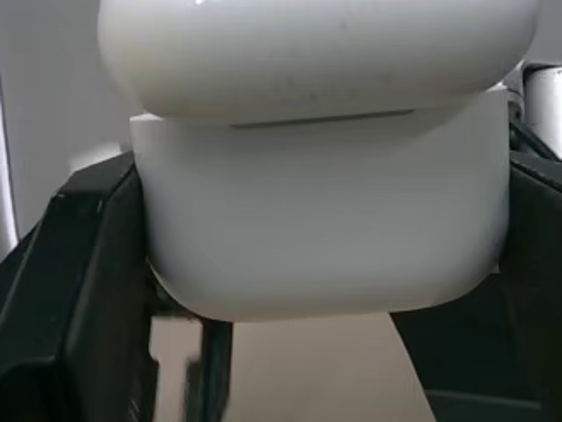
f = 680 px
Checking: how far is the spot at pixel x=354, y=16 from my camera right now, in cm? 7.0 cm.
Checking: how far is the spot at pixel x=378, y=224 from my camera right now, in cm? 8.8 cm.
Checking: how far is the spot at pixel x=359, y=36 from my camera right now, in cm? 7.1 cm.
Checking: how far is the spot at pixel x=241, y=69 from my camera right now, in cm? 7.3 cm.
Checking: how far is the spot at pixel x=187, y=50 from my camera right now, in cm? 7.1 cm.
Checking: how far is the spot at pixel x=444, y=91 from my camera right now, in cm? 7.7 cm.
